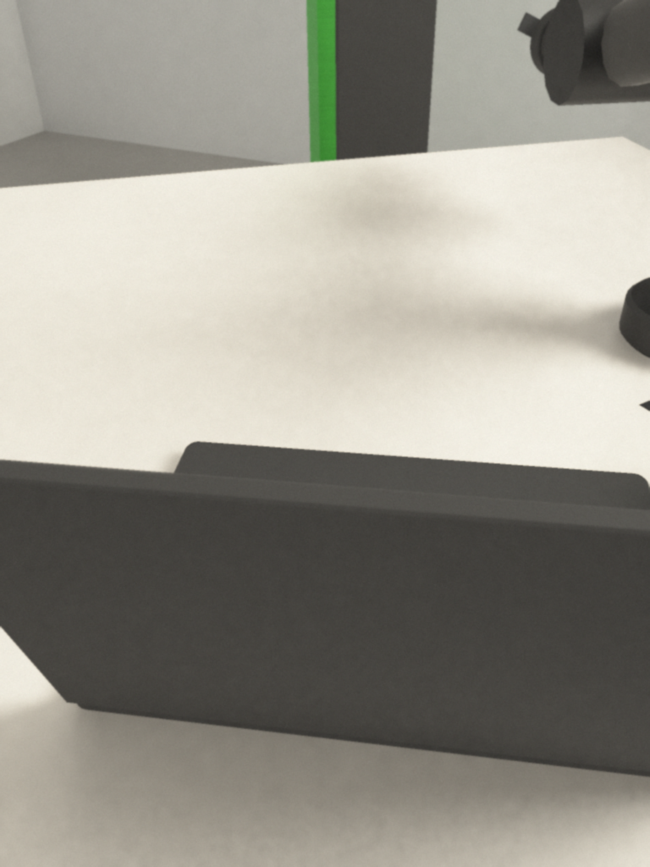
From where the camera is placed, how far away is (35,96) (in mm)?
4013

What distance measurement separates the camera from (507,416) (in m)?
0.58

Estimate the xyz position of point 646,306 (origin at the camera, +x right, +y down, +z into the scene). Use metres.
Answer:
(0.269, -0.106, 0.641)

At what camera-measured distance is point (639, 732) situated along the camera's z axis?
1.000 feet

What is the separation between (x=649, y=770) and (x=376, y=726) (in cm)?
12.2

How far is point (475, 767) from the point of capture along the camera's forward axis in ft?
1.15

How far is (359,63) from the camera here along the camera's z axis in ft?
5.85

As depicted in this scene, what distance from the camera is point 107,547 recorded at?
241 mm

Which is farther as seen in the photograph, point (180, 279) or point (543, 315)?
point (180, 279)

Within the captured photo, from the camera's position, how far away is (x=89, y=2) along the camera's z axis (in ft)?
11.76

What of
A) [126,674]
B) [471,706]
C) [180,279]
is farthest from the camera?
[180,279]

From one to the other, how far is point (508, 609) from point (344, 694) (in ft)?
0.34

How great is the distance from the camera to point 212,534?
0.744 feet

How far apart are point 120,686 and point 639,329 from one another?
50.2cm

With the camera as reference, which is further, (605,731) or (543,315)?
(543,315)

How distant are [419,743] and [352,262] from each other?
0.56 m

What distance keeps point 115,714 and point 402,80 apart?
1.78 metres

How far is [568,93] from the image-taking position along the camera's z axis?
2.409 ft

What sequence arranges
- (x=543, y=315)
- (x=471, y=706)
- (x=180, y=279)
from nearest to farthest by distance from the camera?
(x=471, y=706), (x=543, y=315), (x=180, y=279)

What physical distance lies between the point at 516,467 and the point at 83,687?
0.984ft

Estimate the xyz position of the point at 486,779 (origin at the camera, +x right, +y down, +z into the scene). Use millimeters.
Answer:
(73, 156, 346)

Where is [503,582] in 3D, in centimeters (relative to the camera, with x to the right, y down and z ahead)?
(5.3, 4.4, 22.6)
